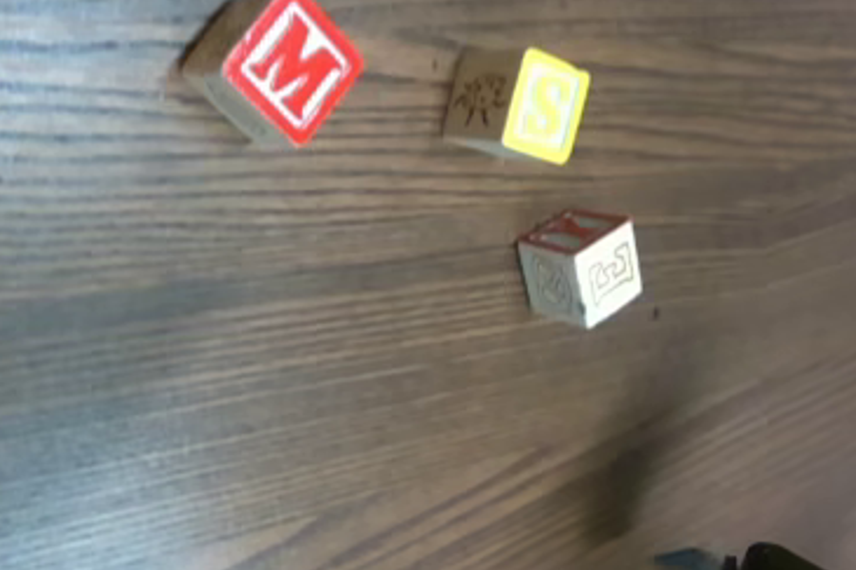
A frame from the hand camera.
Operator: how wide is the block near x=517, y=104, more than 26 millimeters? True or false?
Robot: True.
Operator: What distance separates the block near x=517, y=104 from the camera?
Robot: 230 millimeters.
